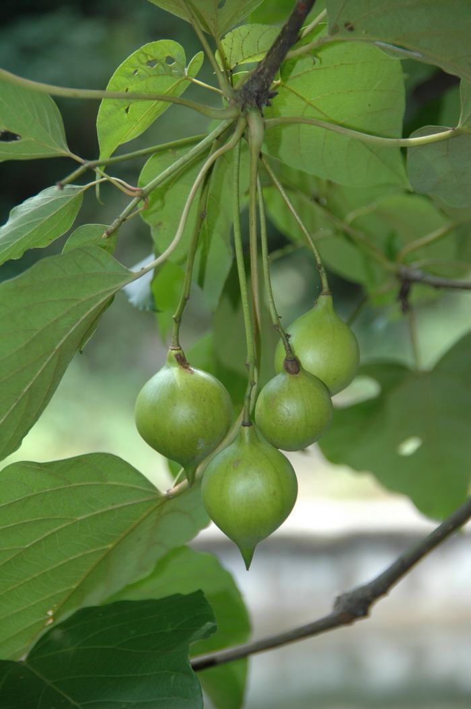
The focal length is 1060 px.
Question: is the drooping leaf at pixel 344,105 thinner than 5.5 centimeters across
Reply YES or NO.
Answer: NO

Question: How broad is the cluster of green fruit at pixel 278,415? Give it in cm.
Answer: 10 centimeters

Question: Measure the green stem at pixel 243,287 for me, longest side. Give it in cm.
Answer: 13 centimeters

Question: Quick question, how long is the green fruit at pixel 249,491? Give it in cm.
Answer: 6 centimeters

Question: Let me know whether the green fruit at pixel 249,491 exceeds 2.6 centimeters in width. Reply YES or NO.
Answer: YES

